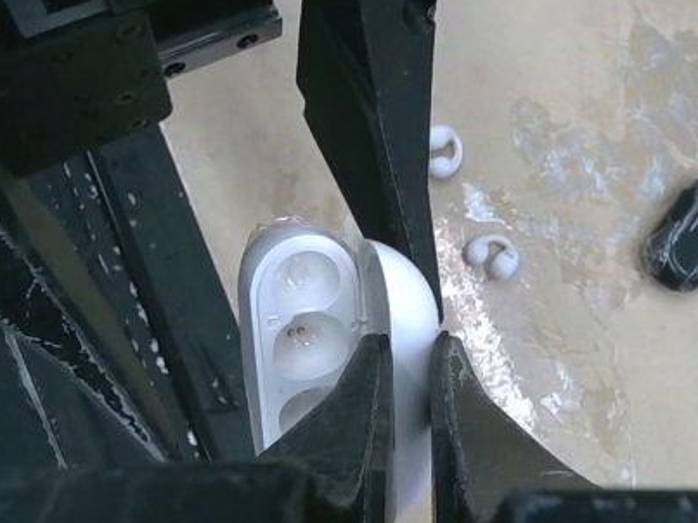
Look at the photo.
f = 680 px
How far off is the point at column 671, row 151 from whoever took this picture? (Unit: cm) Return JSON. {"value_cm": 36.5}
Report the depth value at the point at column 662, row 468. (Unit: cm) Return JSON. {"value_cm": 35.5}
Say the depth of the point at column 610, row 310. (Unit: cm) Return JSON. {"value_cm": 36.0}
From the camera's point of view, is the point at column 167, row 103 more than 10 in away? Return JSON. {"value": false}
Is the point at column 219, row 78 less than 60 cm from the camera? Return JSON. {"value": true}
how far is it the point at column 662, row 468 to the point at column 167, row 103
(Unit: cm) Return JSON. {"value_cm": 32.2}
